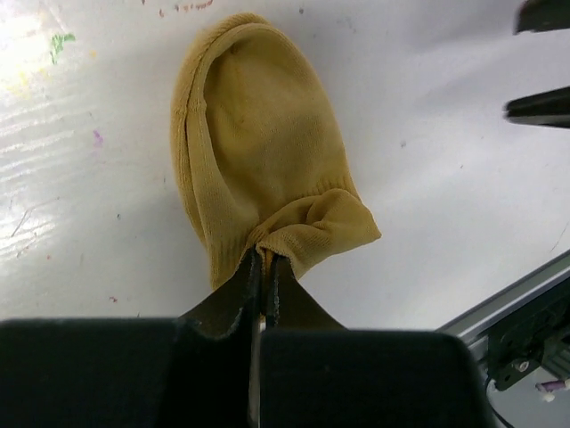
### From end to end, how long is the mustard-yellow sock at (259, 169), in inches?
3.9 inches

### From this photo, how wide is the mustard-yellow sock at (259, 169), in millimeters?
70 millimeters

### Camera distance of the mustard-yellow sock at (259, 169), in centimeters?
13.8 centimeters

